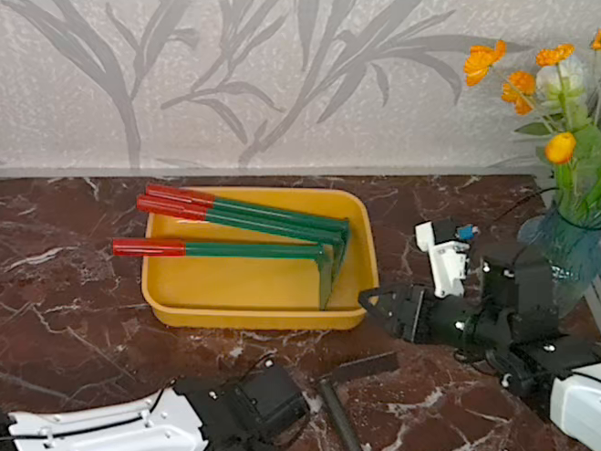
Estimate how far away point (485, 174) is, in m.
1.26
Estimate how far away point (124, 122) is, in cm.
119.3
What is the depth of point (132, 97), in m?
1.15
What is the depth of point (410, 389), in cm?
96.3
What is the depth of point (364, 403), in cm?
94.6
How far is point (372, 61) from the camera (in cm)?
110.3
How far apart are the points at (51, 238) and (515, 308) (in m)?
0.76
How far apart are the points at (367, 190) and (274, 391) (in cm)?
62.7
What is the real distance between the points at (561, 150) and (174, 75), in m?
0.60
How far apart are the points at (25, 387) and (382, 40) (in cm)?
76.5
